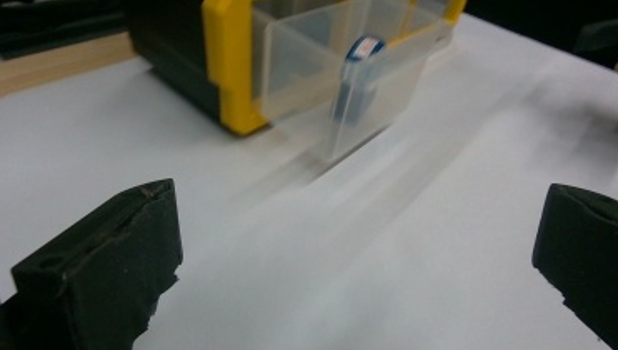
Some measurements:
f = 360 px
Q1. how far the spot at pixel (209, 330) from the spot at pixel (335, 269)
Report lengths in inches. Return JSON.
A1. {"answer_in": 3.2}

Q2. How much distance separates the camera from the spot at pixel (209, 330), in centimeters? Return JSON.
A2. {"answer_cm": 19.2}

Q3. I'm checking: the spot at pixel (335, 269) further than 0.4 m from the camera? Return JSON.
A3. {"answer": false}

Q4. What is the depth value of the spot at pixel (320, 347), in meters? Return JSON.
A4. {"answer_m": 0.192}

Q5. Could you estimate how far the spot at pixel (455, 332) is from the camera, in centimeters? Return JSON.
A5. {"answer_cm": 20.5}

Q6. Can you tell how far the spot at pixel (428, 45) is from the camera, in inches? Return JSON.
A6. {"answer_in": 9.9}

